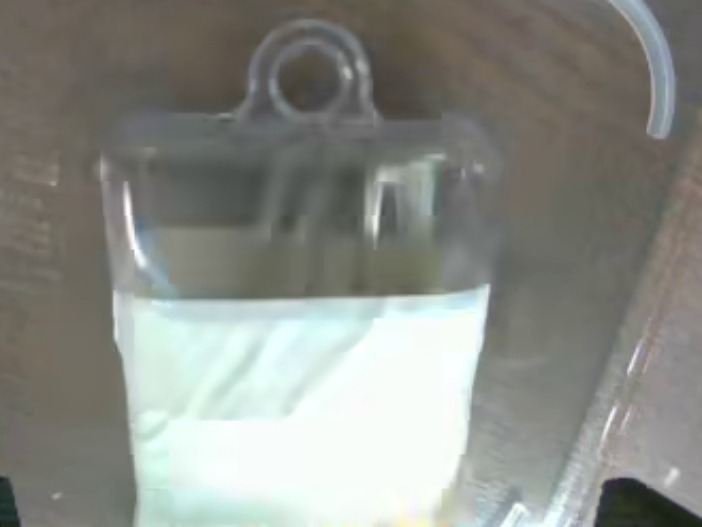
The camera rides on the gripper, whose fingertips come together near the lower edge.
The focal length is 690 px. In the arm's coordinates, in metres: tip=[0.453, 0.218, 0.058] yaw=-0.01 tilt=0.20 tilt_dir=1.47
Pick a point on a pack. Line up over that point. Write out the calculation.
Pack: pixel (306, 365)
Where the gripper would land: (295, 414)
Gap right in the image ≈ 0.002 m
Gap up in the image ≈ 0.010 m
Image right, in the arm's axes = (cos(yaw), sin(yaw)) = (cos(-0.01), sin(-0.01)) = (1.000, -0.010)
Image up, in the arm's axes = (-sin(yaw), cos(yaw)) = (0.010, 1.000)
Move = gap right × image right + gap up × image up = 0.002 × (1.000, -0.010) + 0.010 × (0.010, 1.000) = (0.002, 0.010) m
New position = tip + move = (0.453, 0.218) + (0.002, 0.010) = (0.455, 0.228) m
Length of the move = √(0.002² + 0.010²) = 0.010 m
Lined up already (within 0.02 m)? 0.010 < 0.02, so yes
